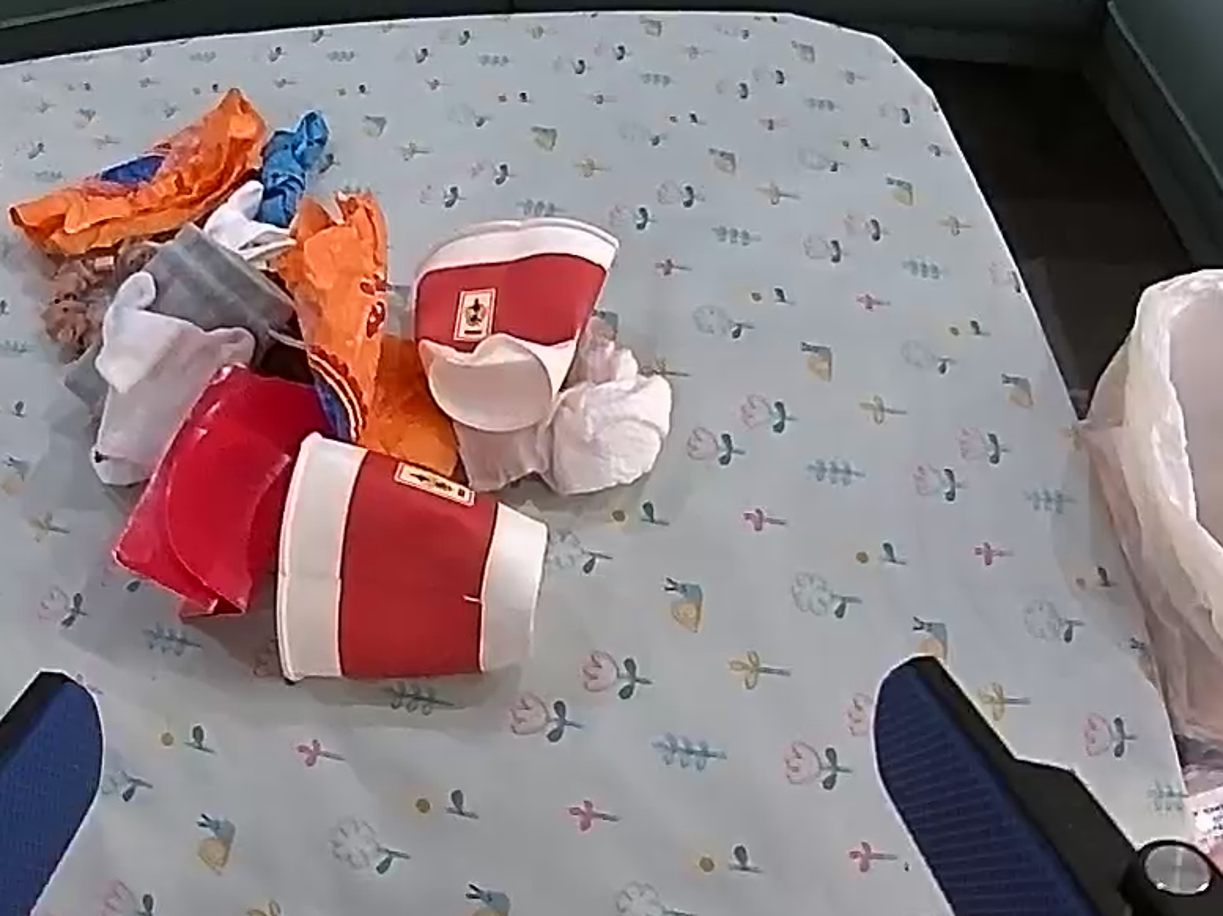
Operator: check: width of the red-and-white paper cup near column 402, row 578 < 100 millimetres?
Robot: Yep.
